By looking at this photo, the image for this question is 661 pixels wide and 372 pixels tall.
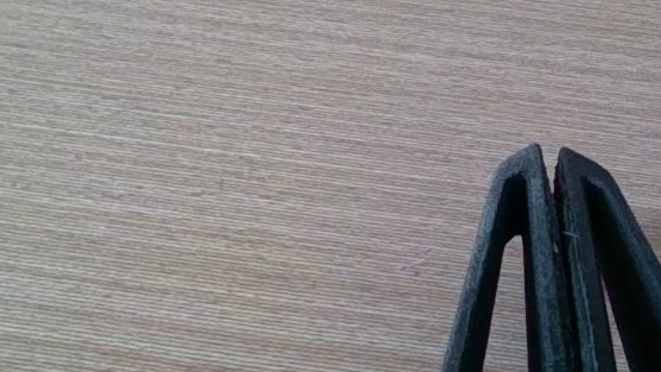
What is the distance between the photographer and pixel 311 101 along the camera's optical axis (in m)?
0.157

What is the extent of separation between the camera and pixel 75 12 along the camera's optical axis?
178 mm

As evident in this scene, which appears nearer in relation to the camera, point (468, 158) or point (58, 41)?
point (468, 158)

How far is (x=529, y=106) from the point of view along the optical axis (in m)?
0.150

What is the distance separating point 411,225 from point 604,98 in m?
0.049

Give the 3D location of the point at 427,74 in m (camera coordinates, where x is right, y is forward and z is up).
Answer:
(0.020, 0.157, 0.023)

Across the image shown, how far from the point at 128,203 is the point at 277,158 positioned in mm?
27

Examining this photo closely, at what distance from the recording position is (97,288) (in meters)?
0.140

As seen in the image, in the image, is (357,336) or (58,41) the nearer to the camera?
(357,336)

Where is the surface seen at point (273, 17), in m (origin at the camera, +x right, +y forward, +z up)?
(-0.011, 0.171, 0.036)

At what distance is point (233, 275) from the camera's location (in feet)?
0.452

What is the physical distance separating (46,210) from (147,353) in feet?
0.117

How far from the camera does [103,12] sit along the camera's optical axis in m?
0.177

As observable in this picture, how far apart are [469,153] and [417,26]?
0.035 m

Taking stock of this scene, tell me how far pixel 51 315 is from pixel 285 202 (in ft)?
0.138

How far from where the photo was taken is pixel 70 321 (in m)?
0.137

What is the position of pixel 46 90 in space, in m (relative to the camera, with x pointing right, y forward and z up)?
(-0.055, 0.166, 0.019)

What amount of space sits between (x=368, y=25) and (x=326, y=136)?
3.0cm

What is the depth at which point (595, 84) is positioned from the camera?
0.151m

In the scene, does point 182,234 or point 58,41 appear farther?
point 58,41

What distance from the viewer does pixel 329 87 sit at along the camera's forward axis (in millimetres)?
158
